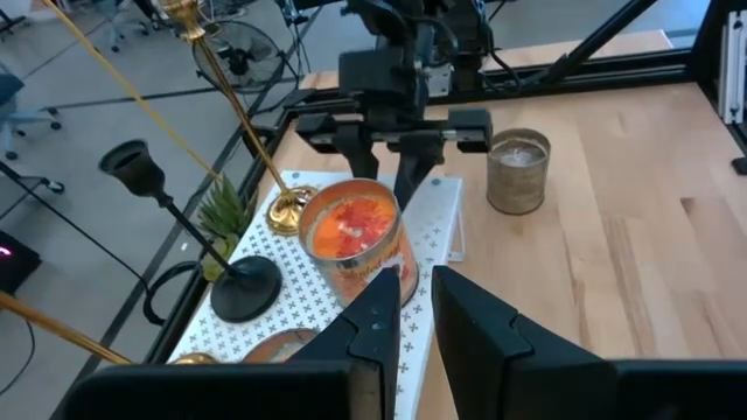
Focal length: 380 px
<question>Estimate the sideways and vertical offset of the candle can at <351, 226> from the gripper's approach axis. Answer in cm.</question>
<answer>Move 2.8 cm left and 4.7 cm down.</answer>
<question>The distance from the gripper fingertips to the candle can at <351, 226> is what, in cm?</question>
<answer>It's 16.6 cm.</answer>
